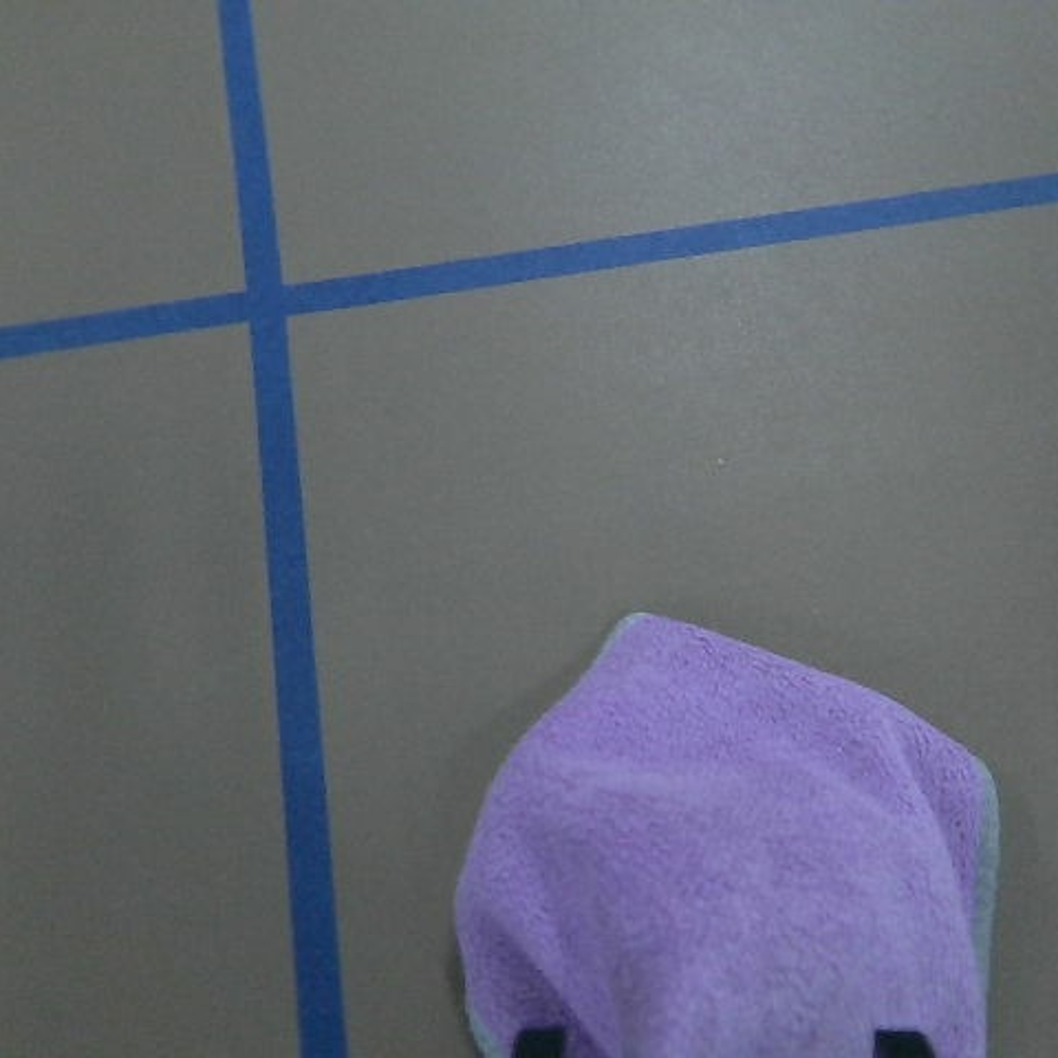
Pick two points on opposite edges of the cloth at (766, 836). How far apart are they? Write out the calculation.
Physical size ≈ 11.8 cm
Opposite edges: (472, 836), (997, 836)
Size in pixels = 997 − 472 = 525 px
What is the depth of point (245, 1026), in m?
0.23
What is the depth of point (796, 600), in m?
0.26
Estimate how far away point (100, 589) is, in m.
0.26
